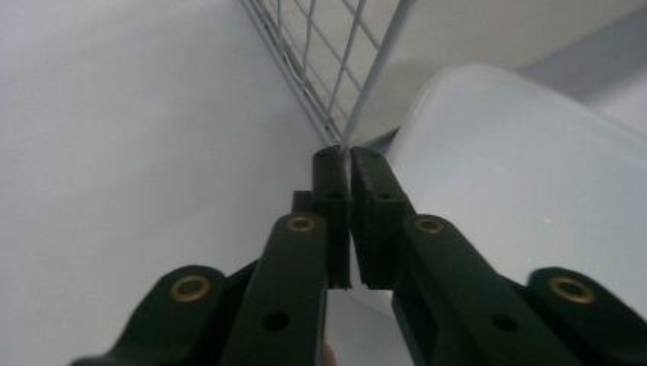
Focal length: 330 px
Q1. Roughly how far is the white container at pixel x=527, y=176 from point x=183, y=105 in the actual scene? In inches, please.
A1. 6.7

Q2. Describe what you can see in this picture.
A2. My dark gripper reaches in from the bottom of the view with its fingers together, with a white wire grid at the top and a smooth white object with a rounded corner on the right, against a pale surface.

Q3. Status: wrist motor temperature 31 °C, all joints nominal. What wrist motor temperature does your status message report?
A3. 31 °C

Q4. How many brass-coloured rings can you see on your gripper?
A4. Four rings

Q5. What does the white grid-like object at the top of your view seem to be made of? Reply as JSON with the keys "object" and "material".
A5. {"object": "white grid-like object", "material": "coated metal wire"}

